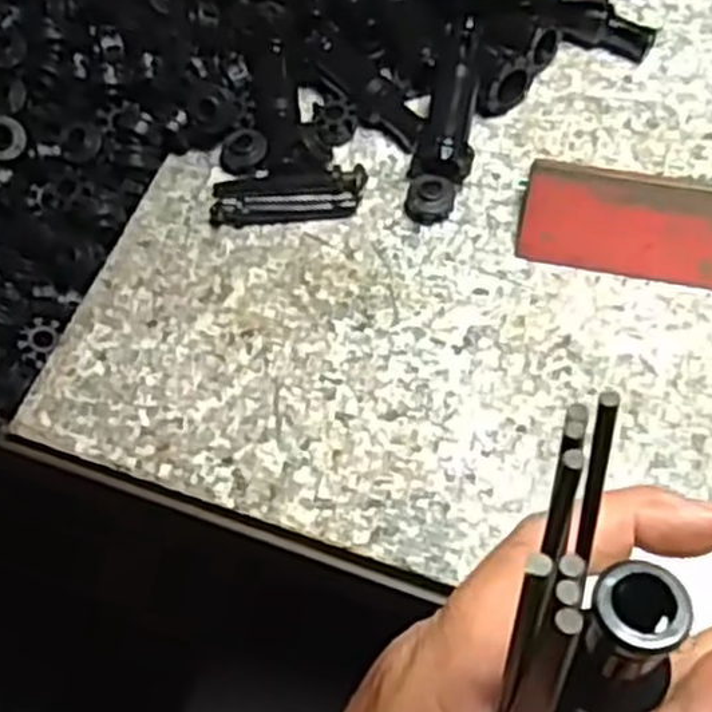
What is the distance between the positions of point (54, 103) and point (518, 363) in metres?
0.220

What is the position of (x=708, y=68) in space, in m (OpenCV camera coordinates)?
(0.151, -0.123, 0.421)

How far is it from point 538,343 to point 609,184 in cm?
6.5

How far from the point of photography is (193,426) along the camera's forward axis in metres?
0.345

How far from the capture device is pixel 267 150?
39.9 cm

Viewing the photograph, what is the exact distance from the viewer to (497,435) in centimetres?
33.8

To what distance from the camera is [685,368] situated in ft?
1.141

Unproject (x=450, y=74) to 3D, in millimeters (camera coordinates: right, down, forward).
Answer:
(38, -113, 392)

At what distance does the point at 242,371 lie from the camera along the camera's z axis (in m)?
0.356

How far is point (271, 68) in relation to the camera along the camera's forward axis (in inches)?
16.30

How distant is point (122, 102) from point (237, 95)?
49mm

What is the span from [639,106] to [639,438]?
0.512 ft

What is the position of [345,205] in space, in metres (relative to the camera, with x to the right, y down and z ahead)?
(-0.004, -0.061, 0.390)

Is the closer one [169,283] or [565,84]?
[169,283]

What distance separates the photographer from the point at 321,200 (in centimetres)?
39.2

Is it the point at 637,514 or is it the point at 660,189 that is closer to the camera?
the point at 637,514

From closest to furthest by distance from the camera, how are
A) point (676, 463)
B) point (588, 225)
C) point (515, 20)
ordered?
point (676, 463), point (588, 225), point (515, 20)

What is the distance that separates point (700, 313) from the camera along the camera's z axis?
0.359 metres

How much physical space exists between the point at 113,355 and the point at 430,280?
0.124 metres

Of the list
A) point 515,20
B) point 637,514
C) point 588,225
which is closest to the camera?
point 637,514

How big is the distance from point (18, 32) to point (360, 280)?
0.576 feet

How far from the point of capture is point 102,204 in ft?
1.257

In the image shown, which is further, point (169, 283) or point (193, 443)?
point (169, 283)
